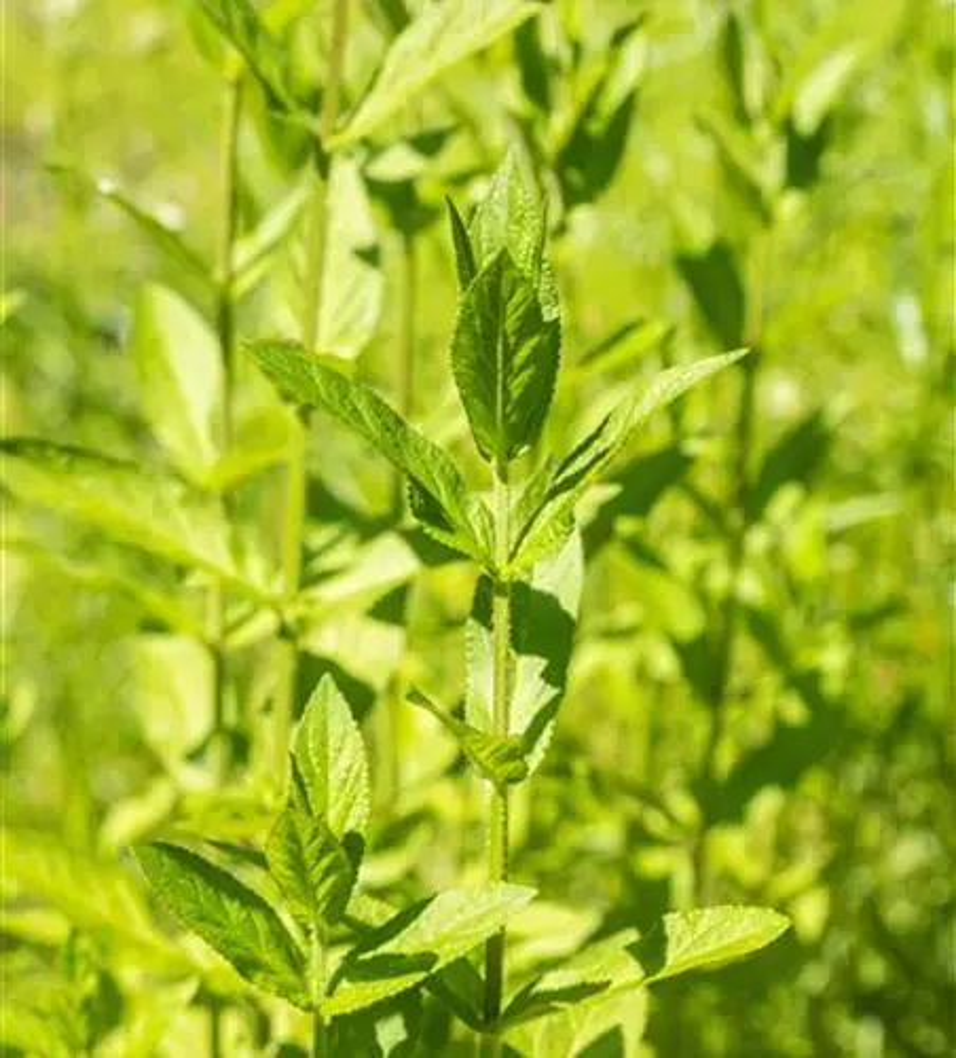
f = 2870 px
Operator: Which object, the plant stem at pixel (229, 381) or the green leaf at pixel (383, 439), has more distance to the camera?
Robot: the plant stem
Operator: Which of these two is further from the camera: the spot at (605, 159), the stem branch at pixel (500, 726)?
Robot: the spot at (605, 159)
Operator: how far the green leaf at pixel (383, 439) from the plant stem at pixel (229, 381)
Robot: 14.1 inches
